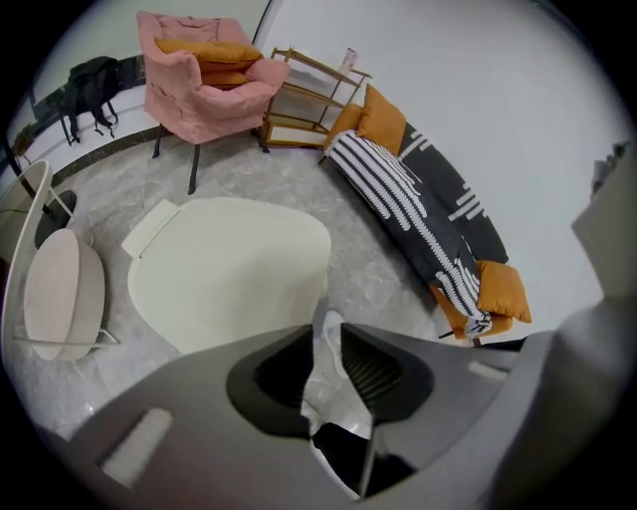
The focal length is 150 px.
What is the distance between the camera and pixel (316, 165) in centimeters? Approx. 111.0cm.
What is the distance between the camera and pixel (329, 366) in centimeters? Approx. 52.8cm.
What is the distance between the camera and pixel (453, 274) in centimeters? Approx. 65.3cm.
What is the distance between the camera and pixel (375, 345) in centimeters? Approx. 6.5cm.
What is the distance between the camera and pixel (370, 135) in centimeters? Approx. 81.0cm.
